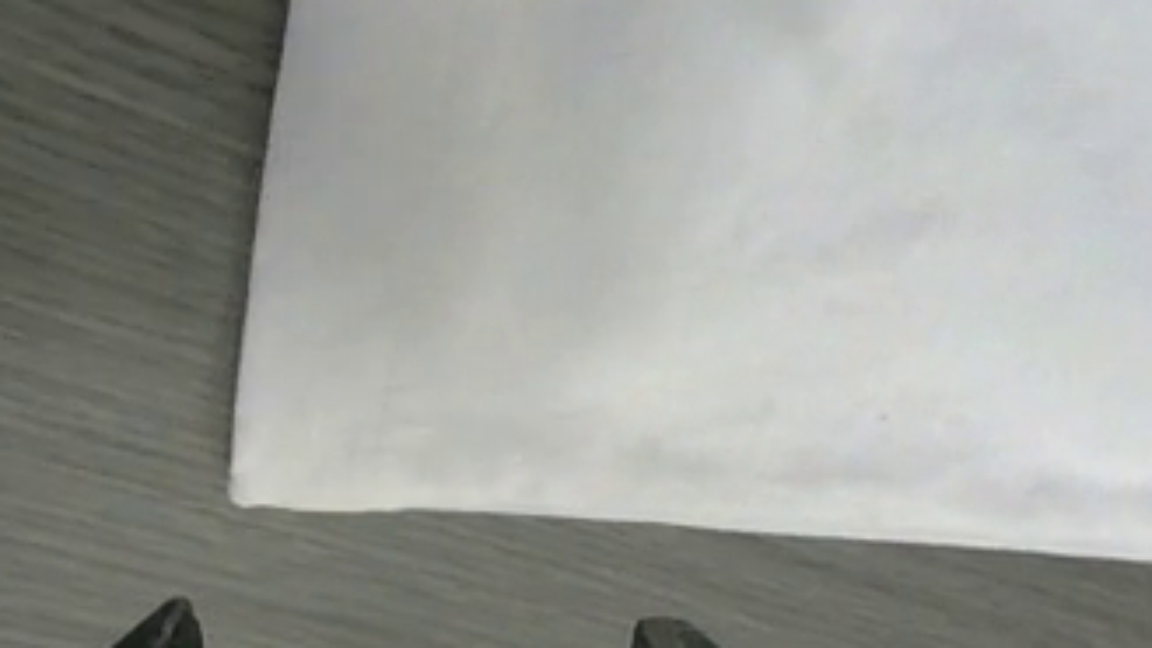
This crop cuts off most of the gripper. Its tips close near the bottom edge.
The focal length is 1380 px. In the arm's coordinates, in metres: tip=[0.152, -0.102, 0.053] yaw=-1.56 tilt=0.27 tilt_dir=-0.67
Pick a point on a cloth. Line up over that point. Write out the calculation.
Cloth: at (908, 82)
Where the gripper would land: (369, 405)
Gap right in the image ≈ 0.065 m
Gap up in the image ≈ 0.042 m
Image right, in the arm's axes = (cos(yaw), sin(yaw)) = (cos(-1.56), sin(-1.56)) = (0.011, -1.000)
Image up, in the arm's axes = (-sin(yaw), cos(yaw)) = (1.000, 0.011)
Move = gap right * image right + gap up * image up = 0.065 * (0.011, -1.000) + 0.042 * (1.000, 0.011) = (0.043, -0.065) m
Target = tip + move = (0.152, -0.102) + (0.043, -0.065) = (0.195, -0.167) m
Distance to move = sqrt(0.043^2 + (-0.065)^2) = 0.078 m
Lined up to begin with (within 0.02 m)? 0.078 >= 0.02, so no
